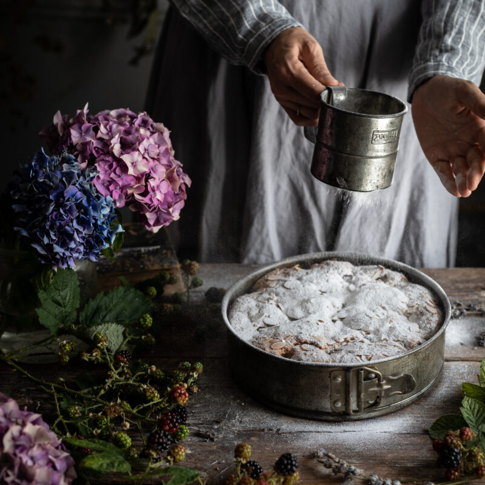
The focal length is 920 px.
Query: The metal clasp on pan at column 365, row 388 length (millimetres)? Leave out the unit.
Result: 90
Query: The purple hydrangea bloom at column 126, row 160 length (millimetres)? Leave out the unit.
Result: 170
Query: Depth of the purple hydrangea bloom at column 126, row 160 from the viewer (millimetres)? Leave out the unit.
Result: 974
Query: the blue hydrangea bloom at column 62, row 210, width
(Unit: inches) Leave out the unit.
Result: 4.7
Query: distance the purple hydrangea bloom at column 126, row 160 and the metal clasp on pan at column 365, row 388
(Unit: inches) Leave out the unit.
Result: 13.7
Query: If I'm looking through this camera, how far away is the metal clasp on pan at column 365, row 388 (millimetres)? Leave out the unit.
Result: 958
